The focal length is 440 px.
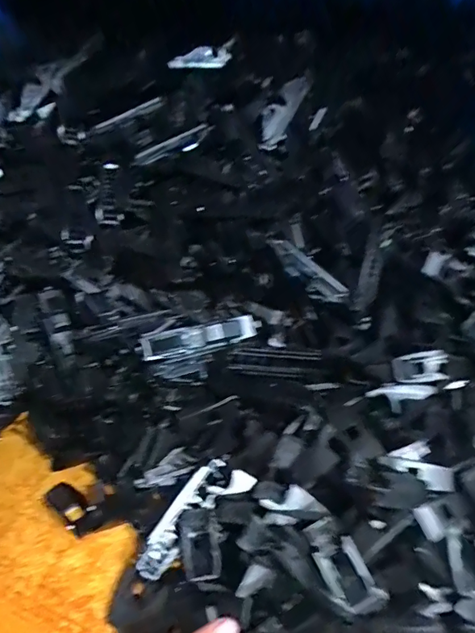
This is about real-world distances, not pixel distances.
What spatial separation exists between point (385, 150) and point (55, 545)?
382 mm

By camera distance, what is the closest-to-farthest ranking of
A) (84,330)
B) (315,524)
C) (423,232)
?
1. (315,524)
2. (84,330)
3. (423,232)

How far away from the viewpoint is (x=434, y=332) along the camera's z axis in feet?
0.947

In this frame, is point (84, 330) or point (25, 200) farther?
point (25, 200)

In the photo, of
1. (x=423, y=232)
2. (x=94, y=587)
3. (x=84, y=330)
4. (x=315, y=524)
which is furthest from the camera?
(x=423, y=232)

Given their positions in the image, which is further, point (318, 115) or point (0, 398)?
point (318, 115)

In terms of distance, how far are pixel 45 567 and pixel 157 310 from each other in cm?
17.5

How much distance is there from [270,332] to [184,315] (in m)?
0.062

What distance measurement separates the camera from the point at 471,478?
0.826 ft

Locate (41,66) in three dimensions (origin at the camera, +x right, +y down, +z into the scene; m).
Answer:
(-0.201, -0.256, 0.447)

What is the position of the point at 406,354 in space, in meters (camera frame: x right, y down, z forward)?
(0.109, 0.025, 0.282)

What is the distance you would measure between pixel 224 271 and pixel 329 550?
0.622 ft

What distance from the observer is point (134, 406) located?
12.41 inches

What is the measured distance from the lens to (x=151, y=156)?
359mm

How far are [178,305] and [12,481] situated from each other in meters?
0.170

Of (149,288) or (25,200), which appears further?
(25,200)

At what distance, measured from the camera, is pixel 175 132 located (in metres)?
0.367

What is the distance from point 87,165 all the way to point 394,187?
0.268 m

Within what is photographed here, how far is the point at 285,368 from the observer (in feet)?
0.966

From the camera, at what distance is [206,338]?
11.50 inches

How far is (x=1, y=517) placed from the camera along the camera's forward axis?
0.946 feet

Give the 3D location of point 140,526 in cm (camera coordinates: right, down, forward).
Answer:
(-6.3, 13.6, 28.2)

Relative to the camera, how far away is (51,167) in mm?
391
